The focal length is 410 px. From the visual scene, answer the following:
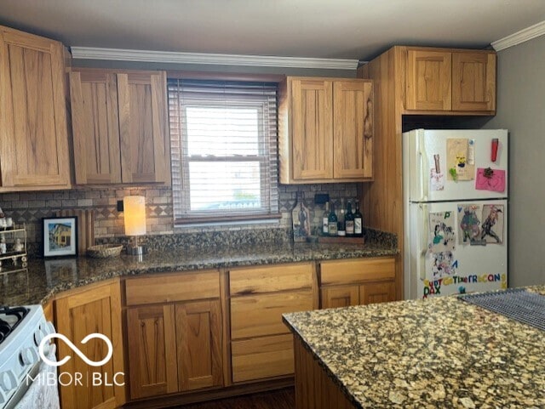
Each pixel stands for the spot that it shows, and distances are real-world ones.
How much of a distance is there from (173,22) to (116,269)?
4.72 feet

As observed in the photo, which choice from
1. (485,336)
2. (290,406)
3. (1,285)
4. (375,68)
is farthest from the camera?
(375,68)

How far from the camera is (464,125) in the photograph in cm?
322

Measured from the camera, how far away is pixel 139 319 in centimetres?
240

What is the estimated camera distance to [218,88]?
2990 mm

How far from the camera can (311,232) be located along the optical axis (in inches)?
127

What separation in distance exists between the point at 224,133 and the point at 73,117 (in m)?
1.01

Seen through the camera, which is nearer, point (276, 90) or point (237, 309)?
point (237, 309)

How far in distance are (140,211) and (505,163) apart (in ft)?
8.05

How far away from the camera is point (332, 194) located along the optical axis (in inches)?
130

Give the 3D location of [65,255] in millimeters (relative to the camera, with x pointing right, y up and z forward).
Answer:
(-1363, -337, 2703)

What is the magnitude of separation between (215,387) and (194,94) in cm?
198

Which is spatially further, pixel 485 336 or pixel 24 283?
pixel 24 283

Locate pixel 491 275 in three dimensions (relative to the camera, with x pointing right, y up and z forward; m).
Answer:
(1.46, -0.48, 2.74)

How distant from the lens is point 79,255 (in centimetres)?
274

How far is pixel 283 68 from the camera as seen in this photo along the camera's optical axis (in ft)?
10.2

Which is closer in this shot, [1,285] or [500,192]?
[1,285]

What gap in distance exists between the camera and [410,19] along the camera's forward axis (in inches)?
92.7

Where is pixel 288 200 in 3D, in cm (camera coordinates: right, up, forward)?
(12, 3, 321)

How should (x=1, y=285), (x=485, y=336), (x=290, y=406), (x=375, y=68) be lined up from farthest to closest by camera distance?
(x=375, y=68), (x=290, y=406), (x=1, y=285), (x=485, y=336)

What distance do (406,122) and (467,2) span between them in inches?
47.8

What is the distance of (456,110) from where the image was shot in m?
2.82

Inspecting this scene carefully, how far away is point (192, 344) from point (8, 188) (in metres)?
1.36
